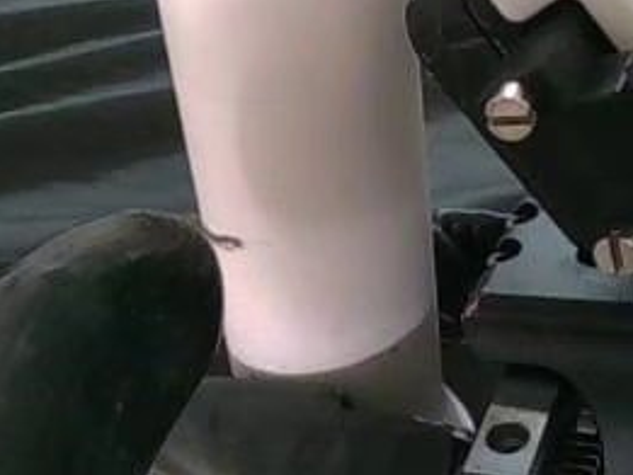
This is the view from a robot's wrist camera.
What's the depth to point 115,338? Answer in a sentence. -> Point 115,338 lies at roughly 77 mm from the camera.
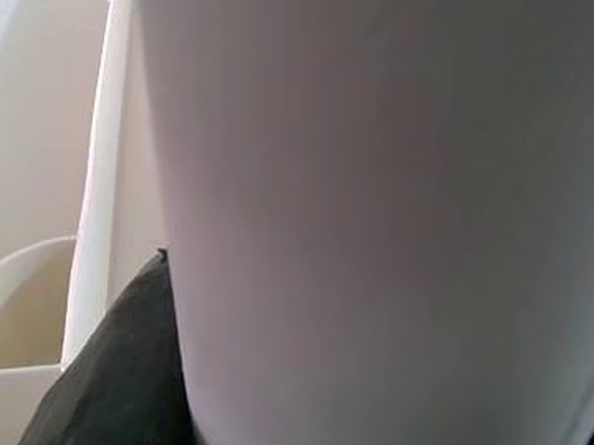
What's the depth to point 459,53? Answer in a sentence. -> Point 459,53 lies at roughly 47 mm from the camera.
